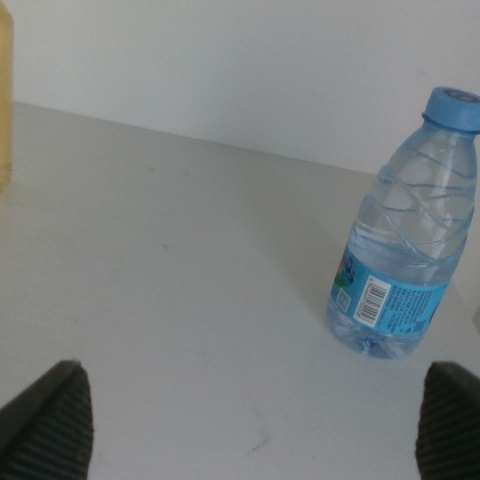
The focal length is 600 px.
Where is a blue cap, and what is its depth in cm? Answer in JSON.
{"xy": [458, 108], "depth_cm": 31.6}
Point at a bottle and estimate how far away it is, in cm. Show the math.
Position in the image: (416, 212)
Opposite edges: (361, 351), (467, 92)
Apparent span = sqrt((467 - 361)^2 + (351 - 92)^2) = 280 px
True span ≈ 17.0 cm
Distance from the camera = focal length * true span / apparent span = 600 * 17.0 / 280 = 36.4 cm
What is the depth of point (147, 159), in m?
0.57
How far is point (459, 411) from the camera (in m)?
0.10
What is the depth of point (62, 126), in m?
0.60
